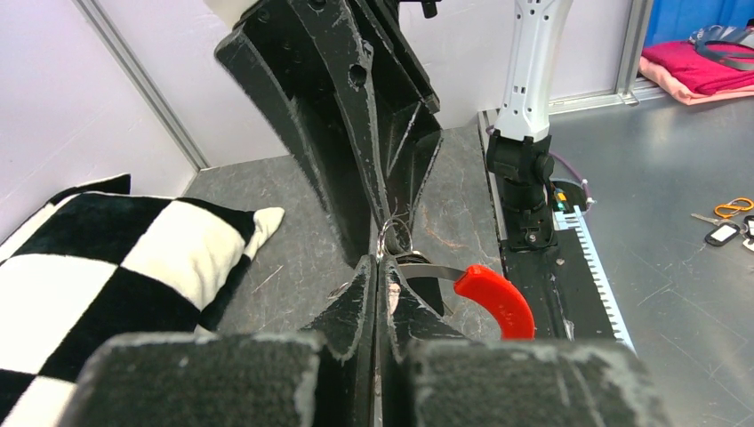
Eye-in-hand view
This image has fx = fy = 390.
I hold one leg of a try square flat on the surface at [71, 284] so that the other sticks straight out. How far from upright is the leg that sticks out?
25 degrees.
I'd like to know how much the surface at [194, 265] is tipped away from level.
68 degrees.
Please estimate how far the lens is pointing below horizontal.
42 degrees.
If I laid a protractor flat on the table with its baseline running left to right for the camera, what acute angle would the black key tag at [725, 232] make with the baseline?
28 degrees.
